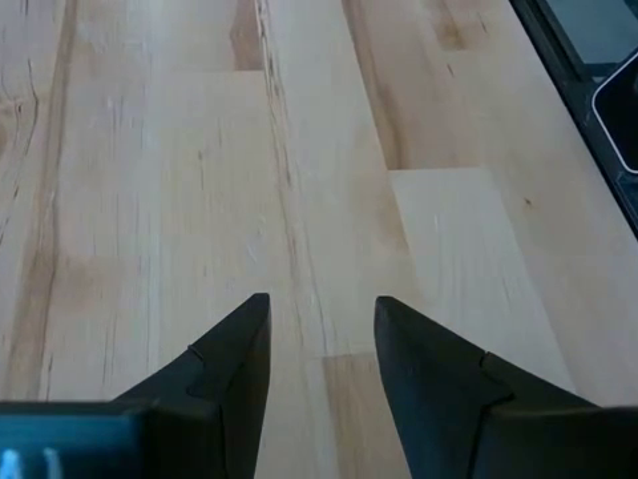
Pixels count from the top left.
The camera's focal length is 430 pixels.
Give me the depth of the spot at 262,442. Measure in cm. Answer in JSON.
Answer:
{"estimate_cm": 12.7}
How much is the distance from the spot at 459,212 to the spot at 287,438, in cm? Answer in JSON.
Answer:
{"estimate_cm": 10.7}
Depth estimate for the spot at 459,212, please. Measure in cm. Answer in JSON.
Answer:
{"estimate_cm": 17.6}
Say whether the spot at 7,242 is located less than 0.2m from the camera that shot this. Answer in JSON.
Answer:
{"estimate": true}
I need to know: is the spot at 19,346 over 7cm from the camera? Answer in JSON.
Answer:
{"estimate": true}
